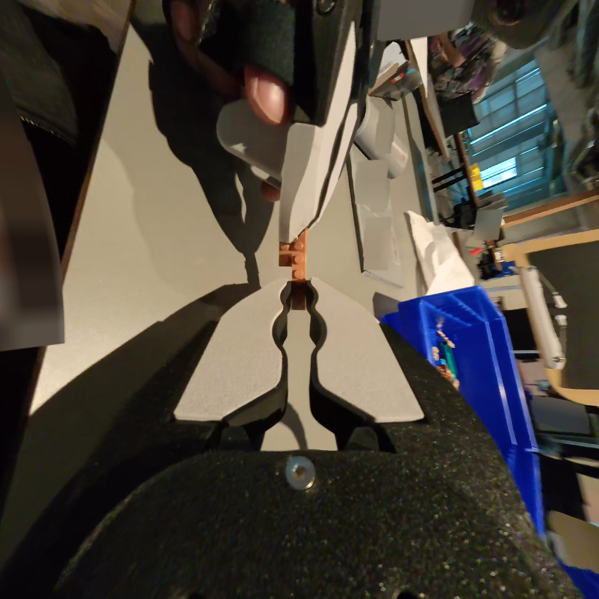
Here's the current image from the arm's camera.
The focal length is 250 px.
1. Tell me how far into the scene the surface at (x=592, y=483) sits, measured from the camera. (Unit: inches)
191.4 inches
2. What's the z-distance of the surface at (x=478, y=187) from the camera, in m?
4.094 meters
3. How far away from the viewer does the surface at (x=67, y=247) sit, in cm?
9.8 centimeters
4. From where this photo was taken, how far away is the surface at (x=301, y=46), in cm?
9.7 centimeters
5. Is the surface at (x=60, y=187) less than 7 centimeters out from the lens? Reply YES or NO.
NO
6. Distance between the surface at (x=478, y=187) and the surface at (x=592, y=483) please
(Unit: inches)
240.0 inches
